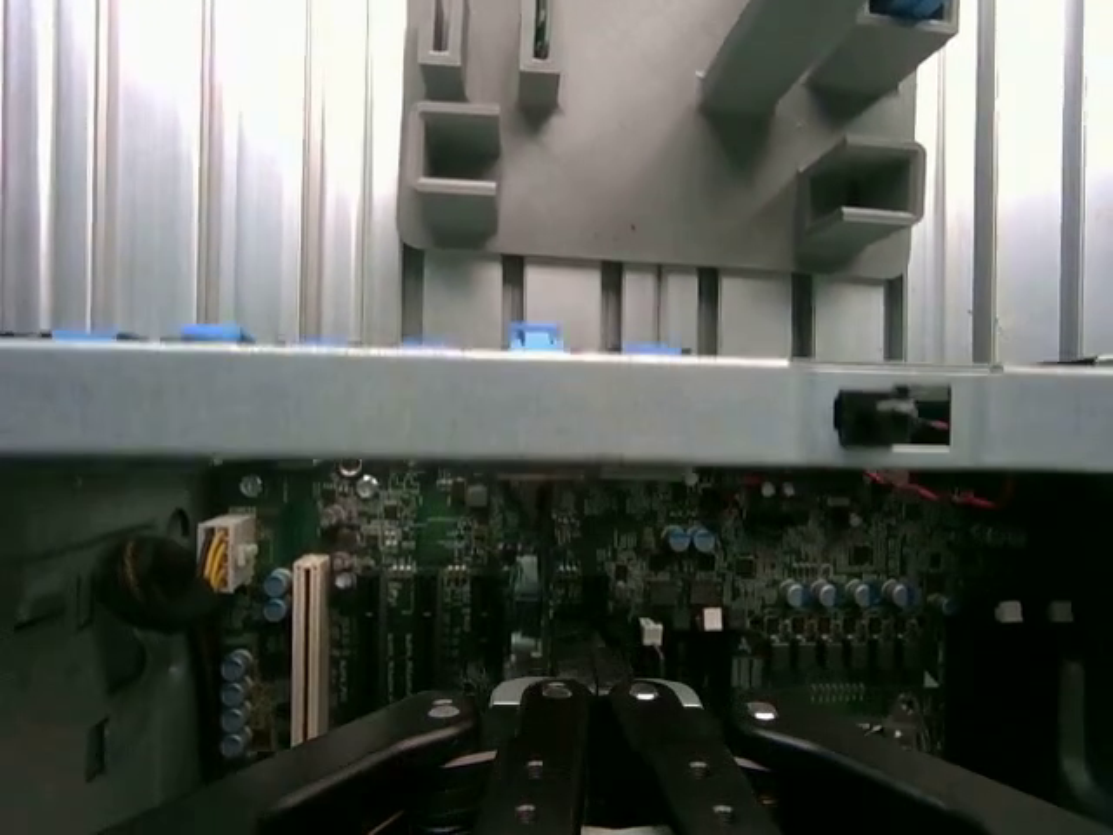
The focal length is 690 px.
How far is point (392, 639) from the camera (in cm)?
25.1
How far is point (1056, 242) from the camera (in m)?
0.29
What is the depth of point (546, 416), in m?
0.10
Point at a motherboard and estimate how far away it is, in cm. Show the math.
Location: (400, 581)
Edges: (221, 616), (960, 595)
Size in the image = sqrt((960 - 221)**2 + (616 - 595)**2) = 739 px
True size ~ 27.9 cm
Depth = focal length * true size / size in the image = 690 * 27.9 / 739 = 26.1 cm
